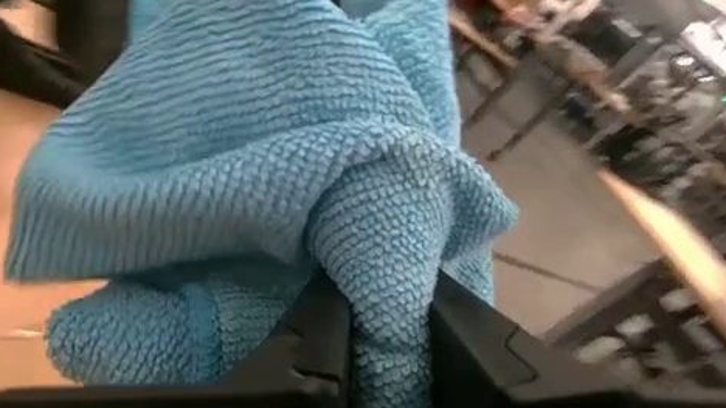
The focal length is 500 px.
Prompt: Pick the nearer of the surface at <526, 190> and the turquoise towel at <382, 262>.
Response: Going with the turquoise towel at <382, 262>.

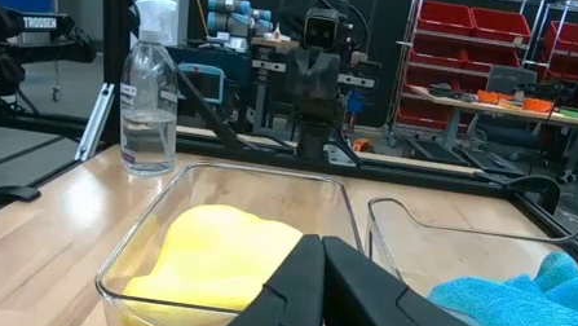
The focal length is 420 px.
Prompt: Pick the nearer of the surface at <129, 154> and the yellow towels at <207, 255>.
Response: Going with the yellow towels at <207, 255>.

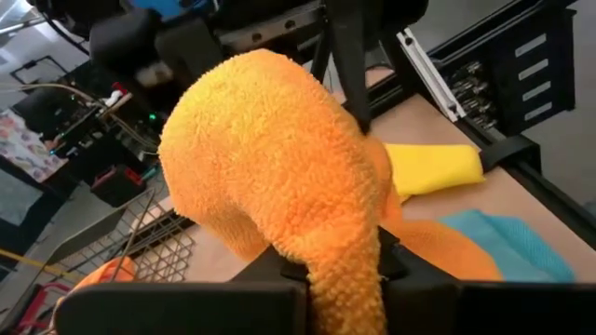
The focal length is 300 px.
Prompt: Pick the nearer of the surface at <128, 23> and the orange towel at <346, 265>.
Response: Going with the orange towel at <346, 265>.

